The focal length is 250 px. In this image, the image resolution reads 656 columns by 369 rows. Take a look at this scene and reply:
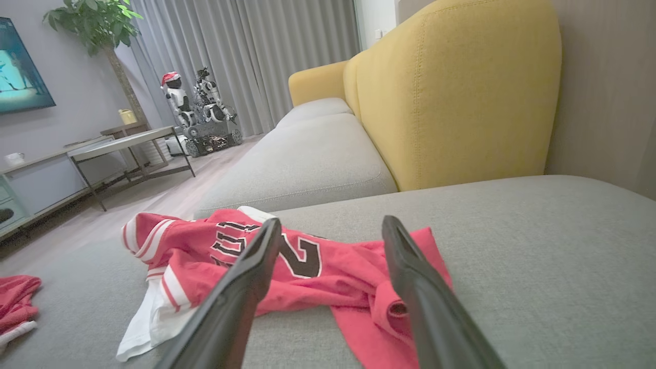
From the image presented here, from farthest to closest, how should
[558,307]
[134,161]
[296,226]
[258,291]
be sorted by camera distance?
[134,161] → [296,226] → [558,307] → [258,291]

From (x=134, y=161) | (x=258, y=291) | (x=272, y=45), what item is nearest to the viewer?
(x=258, y=291)

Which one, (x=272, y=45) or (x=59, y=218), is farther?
(x=272, y=45)

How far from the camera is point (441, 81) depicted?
0.46 meters

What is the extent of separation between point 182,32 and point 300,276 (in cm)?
416.9

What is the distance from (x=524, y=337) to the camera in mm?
185

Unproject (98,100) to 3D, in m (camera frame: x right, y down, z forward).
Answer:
(-2.508, -1.149, 2.653)

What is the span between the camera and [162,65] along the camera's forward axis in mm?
3352

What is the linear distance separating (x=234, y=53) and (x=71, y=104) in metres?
1.88

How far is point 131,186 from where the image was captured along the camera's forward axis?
94.60 inches

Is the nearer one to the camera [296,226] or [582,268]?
[582,268]

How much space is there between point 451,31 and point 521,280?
0.43m

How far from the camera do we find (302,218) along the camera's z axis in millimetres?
413

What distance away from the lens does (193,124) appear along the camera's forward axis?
10.651 feet

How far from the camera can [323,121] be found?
134.1 cm

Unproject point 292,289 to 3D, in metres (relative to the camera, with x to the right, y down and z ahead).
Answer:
(-0.033, 0.077, 0.232)

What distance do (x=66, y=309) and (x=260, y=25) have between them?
3.76 meters

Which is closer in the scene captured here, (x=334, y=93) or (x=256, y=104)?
(x=334, y=93)

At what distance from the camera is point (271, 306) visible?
230 mm

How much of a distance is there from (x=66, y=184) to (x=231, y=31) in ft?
8.39

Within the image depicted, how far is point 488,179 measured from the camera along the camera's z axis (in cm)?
54.6

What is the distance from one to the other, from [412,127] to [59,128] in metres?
3.21

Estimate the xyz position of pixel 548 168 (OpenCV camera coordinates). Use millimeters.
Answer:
(485, -82, 544)
